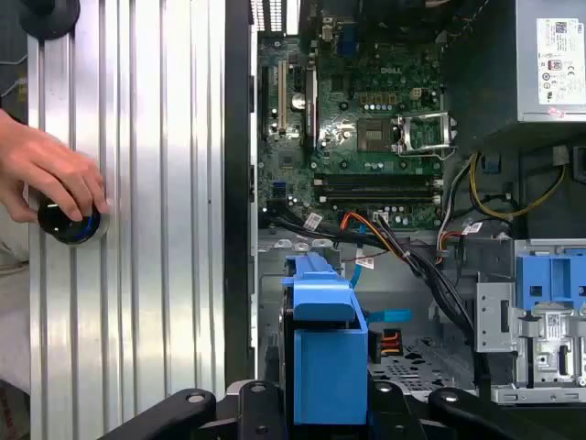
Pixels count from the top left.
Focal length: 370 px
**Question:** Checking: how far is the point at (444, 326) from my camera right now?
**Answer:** It's roughly 45.8 centimeters from the lens.

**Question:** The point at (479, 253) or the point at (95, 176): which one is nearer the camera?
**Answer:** It looks like the point at (479, 253) is nearer.

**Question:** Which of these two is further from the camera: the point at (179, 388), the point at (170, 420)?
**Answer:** The point at (179, 388) lies farther out.

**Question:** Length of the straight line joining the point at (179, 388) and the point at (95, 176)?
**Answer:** I'd say 29.2 centimeters.

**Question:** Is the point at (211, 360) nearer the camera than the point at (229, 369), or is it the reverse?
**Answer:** The point at (229, 369) sits closer.

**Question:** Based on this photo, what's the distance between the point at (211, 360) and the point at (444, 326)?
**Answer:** ~30.3 centimeters

